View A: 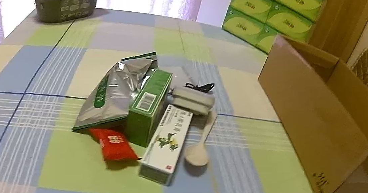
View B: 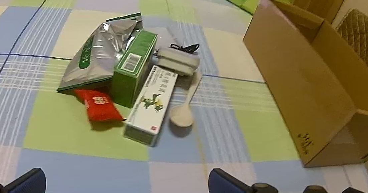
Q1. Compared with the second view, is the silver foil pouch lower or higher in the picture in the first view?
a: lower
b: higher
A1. a

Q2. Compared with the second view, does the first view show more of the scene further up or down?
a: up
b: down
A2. a

